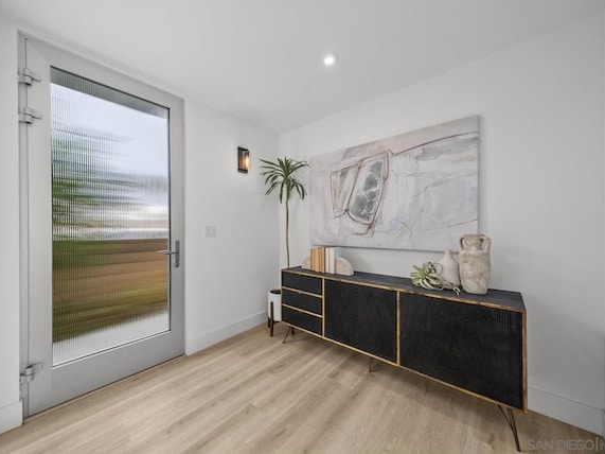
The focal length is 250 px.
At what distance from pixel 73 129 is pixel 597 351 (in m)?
3.78

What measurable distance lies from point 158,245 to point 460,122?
2775 mm

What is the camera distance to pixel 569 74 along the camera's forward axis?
1.72m

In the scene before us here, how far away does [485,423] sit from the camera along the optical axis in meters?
1.65

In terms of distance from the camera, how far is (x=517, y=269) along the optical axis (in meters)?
1.87

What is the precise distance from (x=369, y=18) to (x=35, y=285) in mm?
2786

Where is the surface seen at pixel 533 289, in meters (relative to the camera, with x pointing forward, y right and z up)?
(1.81, 1.57, -0.42)

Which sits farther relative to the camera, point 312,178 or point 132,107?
point 312,178

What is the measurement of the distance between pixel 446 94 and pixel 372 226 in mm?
1267

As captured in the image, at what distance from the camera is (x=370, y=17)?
160 cm

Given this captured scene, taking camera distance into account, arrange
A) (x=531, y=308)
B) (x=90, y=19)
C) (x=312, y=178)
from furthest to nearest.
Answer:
(x=312, y=178) → (x=531, y=308) → (x=90, y=19)

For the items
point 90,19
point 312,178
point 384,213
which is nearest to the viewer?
point 90,19

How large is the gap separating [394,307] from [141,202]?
2289 mm

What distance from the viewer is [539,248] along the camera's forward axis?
5.90 ft

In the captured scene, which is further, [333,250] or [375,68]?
[333,250]

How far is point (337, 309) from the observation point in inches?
91.0

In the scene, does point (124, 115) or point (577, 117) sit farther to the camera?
point (124, 115)

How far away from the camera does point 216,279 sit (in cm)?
271

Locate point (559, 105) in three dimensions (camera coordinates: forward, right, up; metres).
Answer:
(1.74, 1.67, 0.79)

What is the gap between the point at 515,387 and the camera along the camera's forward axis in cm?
150

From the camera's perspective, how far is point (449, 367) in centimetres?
172

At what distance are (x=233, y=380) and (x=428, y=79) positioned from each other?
10.0 ft

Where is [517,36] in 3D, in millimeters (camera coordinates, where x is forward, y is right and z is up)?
(1813, 1467, 1305)
